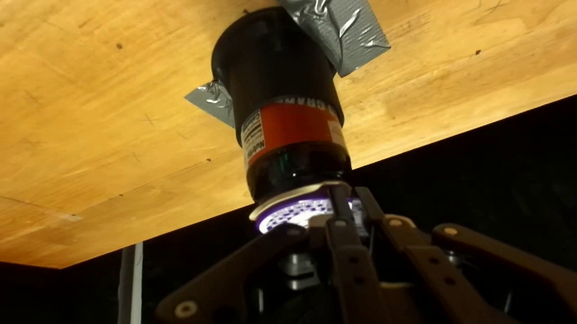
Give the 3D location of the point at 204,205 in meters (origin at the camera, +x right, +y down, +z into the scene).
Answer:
(-0.133, 0.066, 0.518)

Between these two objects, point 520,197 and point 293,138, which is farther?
point 520,197

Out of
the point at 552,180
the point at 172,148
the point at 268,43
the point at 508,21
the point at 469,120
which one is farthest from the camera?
the point at 552,180

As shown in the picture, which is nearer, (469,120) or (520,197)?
(469,120)

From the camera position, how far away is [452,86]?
13.73 inches

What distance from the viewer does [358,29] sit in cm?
25.7

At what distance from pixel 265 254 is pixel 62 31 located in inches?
8.41

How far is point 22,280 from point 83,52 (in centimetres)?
68.1

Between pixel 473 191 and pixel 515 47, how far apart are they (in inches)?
15.91

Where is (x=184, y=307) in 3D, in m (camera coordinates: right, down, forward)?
(-0.027, 0.037, 0.085)

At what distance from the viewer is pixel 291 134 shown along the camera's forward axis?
0.202 meters

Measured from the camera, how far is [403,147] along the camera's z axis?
1.507 ft

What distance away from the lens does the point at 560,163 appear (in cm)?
60.9

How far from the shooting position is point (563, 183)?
595 mm

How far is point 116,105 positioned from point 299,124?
0.177 metres

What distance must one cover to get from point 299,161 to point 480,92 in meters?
0.279

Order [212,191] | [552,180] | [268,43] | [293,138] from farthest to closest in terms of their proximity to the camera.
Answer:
[552,180] > [212,191] > [268,43] > [293,138]

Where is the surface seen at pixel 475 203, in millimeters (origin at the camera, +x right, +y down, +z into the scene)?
(358, 76, 638)

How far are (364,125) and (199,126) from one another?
0.611 ft

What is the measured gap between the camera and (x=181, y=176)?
16.57 inches

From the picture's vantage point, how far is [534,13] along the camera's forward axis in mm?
276

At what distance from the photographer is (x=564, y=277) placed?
9.7 centimetres

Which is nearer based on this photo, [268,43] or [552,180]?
[268,43]
